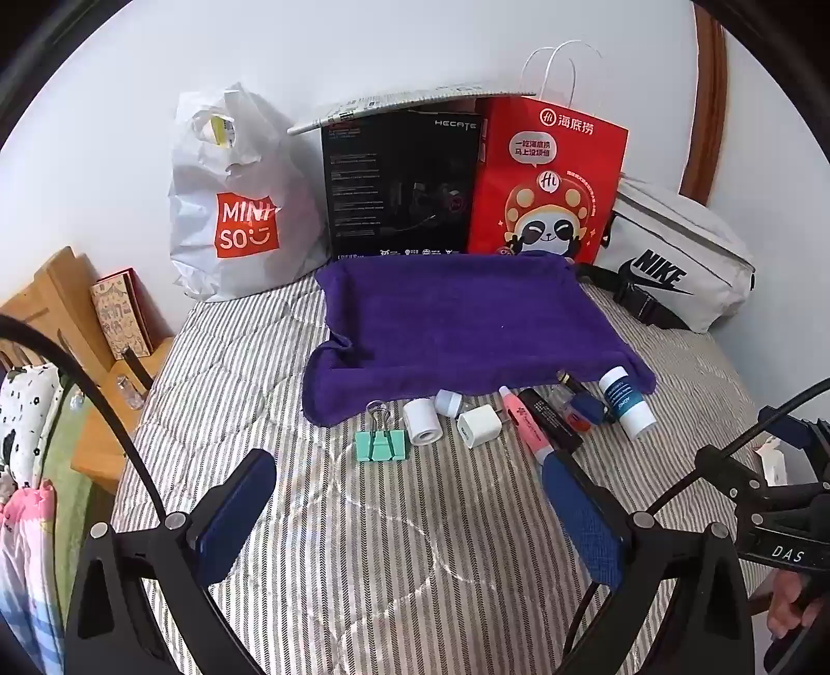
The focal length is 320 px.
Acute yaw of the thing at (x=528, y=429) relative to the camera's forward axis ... 23°
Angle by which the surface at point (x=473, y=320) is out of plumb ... 90°
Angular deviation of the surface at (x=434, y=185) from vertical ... 0°
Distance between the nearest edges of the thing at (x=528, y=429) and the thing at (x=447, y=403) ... 5 cm
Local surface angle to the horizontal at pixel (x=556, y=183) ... 80°
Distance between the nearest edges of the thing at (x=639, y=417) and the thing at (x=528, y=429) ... 9 cm
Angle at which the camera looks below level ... 43°
